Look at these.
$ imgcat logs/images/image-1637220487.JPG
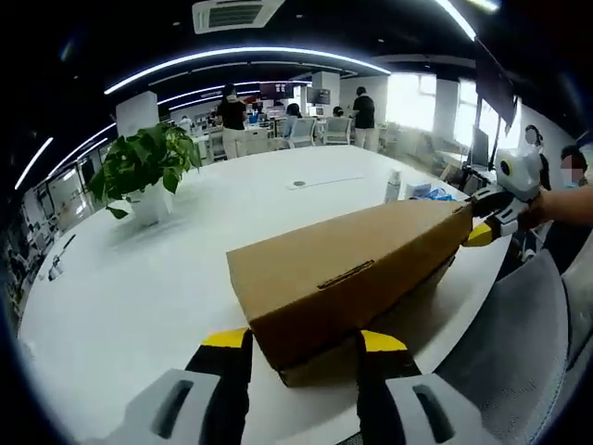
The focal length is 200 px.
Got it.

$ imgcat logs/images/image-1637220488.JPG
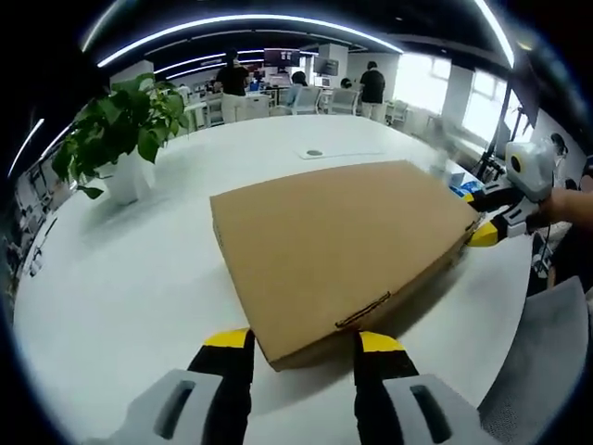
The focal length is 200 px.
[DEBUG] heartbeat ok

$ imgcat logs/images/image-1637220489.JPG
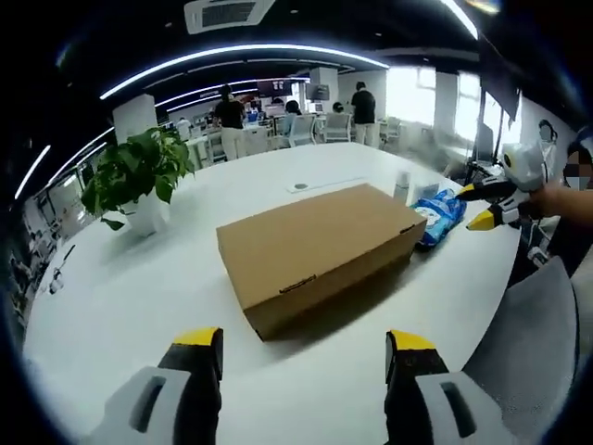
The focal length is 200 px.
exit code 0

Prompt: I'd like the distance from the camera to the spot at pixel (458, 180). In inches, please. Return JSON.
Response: {"result_in": 66.9}

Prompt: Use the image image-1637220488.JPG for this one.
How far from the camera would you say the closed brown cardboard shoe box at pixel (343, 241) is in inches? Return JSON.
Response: {"result_in": 5.3}

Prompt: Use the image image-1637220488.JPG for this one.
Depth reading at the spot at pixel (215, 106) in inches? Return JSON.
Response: {"result_in": 79.5}

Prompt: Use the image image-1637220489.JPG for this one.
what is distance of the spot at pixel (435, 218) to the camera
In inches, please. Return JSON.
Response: {"result_in": 13.9}

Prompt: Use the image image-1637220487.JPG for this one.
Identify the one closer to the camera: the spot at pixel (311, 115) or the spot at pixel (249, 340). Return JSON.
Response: {"result": "spot at pixel (249, 340)"}

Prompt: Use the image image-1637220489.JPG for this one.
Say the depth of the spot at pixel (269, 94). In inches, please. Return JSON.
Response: {"result_in": 95.3}

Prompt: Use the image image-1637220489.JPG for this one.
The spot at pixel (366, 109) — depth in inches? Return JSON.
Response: {"result_in": 107.5}

